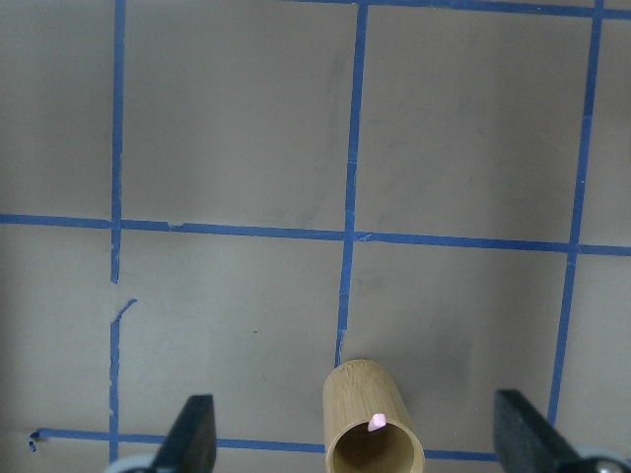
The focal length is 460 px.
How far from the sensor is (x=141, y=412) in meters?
0.507

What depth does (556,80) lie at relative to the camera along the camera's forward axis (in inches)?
18.23

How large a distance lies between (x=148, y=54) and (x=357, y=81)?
0.699 ft

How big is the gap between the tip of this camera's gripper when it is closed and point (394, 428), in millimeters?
309

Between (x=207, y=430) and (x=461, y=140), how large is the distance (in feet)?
1.350

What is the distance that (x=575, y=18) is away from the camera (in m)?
0.456

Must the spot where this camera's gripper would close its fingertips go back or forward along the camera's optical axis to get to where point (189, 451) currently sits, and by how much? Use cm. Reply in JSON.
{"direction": "back", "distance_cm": 4.5}

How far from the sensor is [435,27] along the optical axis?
458 millimetres

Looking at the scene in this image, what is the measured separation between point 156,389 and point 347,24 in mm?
436

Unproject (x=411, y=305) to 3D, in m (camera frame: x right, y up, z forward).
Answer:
(0.101, -0.074, 0.491)

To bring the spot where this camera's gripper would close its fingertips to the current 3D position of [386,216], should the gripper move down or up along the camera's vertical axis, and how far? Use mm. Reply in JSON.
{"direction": "up", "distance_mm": 79}

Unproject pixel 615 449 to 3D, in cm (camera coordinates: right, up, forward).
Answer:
(33.3, -23.9, 50.8)

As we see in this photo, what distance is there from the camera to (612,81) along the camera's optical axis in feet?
1.518

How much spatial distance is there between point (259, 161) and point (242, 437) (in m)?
0.304

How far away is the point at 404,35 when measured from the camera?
459mm

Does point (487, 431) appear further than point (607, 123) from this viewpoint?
Yes

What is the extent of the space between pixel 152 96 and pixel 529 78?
38.4 centimetres

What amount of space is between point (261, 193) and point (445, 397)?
29.8cm

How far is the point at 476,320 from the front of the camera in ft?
1.614

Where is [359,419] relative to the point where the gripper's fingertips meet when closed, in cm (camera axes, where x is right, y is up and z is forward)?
(2.2, -9.2, 21.6)

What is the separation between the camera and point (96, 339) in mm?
499

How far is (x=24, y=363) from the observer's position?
503 mm

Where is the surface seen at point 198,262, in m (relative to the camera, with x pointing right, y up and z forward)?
(-0.126, -0.028, 0.487)

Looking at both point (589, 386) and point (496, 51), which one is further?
point (589, 386)

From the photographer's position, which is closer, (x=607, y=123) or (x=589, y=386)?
(x=607, y=123)
